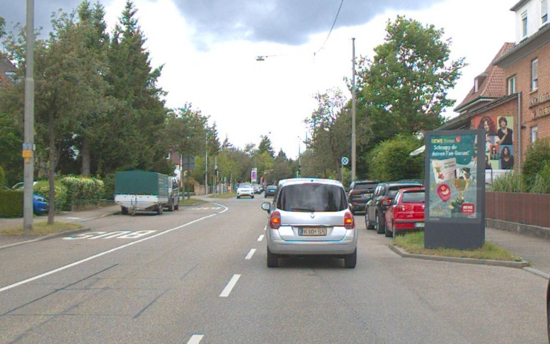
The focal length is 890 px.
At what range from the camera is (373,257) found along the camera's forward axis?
59.6 feet

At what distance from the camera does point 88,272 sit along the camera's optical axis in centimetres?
1531

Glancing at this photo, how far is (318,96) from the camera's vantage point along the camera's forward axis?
60704 millimetres

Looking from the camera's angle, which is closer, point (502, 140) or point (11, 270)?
point (11, 270)

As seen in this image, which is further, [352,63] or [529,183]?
[352,63]

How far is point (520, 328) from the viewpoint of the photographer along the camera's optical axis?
940 cm

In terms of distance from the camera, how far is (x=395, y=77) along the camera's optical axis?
64.4 meters

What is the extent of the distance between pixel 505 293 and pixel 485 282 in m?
1.34

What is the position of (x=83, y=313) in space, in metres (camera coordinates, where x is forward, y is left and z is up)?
(10.36, 2.20, -1.55)

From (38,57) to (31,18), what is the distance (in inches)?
88.7

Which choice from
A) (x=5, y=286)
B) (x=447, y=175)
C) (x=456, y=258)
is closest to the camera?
(x=5, y=286)

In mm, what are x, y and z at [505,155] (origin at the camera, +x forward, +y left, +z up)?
(44384, -11661, 799)

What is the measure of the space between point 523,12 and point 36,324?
40445 millimetres

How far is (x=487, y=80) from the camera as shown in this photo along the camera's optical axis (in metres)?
69.6

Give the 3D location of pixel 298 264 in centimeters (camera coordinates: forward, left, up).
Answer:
(1666, -44, -165)

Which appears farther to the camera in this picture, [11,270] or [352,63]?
[352,63]

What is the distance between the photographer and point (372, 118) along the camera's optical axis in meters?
64.7

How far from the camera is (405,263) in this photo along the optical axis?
668 inches

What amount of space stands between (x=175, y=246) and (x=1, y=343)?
42.2 ft

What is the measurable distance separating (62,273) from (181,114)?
5216 centimetres

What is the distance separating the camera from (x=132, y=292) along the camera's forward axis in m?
12.4

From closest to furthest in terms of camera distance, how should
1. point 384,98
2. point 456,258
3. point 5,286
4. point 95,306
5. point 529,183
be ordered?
point 95,306 < point 5,286 < point 456,258 < point 529,183 < point 384,98

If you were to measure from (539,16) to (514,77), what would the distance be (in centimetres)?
404
